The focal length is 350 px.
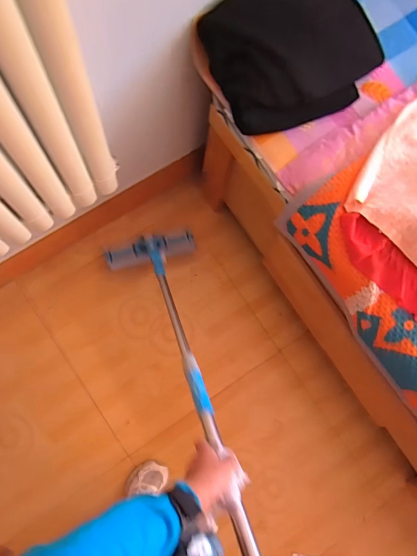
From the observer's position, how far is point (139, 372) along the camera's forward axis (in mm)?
1097

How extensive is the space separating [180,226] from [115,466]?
82.6 centimetres

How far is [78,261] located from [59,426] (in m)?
0.54

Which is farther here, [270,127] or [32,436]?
[32,436]

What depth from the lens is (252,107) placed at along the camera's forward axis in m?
0.77

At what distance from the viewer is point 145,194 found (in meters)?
1.21

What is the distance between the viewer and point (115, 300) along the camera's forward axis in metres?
1.15

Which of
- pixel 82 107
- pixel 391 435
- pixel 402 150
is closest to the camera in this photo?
pixel 82 107

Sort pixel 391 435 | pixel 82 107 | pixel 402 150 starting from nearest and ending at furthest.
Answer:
pixel 82 107 → pixel 402 150 → pixel 391 435

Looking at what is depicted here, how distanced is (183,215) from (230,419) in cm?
70.5

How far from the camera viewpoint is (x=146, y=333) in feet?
3.73

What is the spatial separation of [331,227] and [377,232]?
0.288 feet

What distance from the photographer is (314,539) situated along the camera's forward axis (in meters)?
1.01

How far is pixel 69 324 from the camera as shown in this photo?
43.74 inches

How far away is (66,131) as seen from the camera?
2.133 feet

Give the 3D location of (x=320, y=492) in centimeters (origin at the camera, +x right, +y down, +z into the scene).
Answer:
(36.1, 69.5, 104.0)

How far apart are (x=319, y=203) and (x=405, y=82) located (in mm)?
372

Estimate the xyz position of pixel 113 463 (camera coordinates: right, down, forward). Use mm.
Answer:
(-298, 584, 998)

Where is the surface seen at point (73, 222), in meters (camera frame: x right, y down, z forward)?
(-0.437, -0.170, 1.135)

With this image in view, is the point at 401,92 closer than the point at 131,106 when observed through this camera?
Yes

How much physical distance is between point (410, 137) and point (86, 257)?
92.8 centimetres

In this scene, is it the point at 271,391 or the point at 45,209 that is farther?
the point at 271,391

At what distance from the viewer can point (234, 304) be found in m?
1.18
